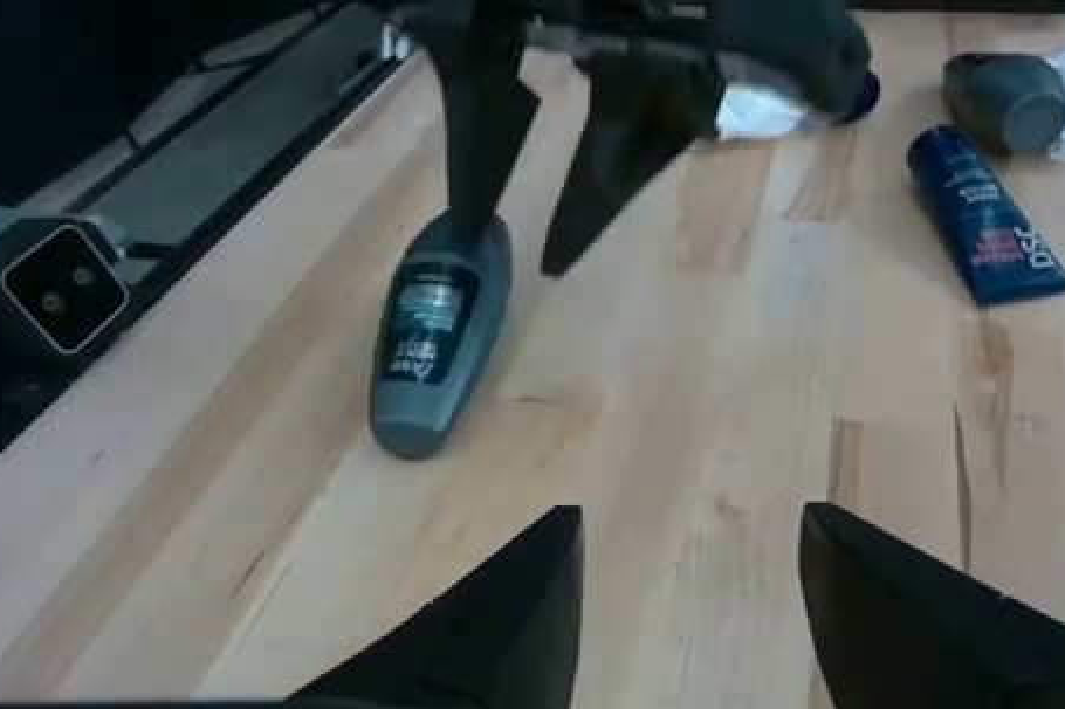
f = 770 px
<question>Do you know how wide the blue tube seen at column 1009, row 270 is? Use cm.</question>
<answer>roughly 3.7 centimetres</answer>
<question>Can you tell how far the blue tube seen at column 1009, row 270 is from the camera? Use cm.</question>
<answer>roughly 32.4 centimetres</answer>
